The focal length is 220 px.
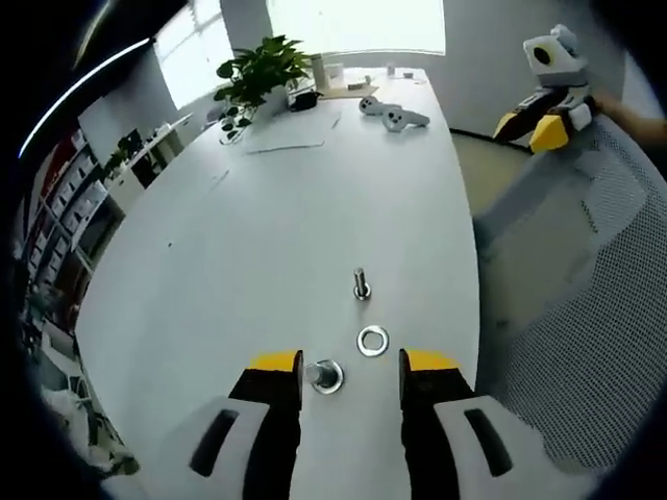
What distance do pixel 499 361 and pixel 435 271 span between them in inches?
5.87

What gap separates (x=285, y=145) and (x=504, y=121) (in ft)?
1.725

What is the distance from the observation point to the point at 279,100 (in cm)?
71.6

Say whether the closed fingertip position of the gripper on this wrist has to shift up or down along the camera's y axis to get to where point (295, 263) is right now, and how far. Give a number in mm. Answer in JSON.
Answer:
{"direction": "up", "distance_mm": 37}

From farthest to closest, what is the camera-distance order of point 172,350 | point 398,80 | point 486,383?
point 398,80
point 172,350
point 486,383

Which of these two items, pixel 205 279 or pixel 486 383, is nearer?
pixel 486 383

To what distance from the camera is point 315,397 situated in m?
0.203

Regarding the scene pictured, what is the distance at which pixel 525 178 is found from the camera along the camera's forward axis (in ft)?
0.680

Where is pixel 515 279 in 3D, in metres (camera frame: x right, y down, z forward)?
(0.238, 0.037, 0.245)

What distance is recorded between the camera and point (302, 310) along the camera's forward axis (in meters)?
0.265

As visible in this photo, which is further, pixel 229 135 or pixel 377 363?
pixel 229 135

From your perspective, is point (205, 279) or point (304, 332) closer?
point (304, 332)

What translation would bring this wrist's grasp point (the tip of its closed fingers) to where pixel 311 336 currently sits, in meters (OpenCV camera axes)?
(-0.040, 0.048, 0.120)

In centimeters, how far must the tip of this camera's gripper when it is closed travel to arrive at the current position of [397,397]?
13.5

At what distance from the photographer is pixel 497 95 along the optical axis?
1.342 m

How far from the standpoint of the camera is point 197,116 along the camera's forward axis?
240.1 cm

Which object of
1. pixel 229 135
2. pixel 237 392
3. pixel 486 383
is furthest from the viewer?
pixel 229 135

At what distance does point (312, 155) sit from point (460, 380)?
50.6 cm

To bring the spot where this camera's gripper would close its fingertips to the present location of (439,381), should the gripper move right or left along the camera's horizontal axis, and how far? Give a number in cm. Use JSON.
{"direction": "right", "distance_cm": 4.0}

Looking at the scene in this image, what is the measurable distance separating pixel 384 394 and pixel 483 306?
0.165 meters

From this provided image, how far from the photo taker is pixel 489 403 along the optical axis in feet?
0.170

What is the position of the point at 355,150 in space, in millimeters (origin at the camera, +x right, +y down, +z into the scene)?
(19, -233, 460)

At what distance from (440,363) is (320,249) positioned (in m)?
0.250

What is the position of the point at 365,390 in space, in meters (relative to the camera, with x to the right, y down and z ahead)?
(0.019, 0.146, 0.202)

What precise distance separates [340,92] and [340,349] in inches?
40.52

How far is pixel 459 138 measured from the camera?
5.965ft

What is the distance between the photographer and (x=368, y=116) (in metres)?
0.585
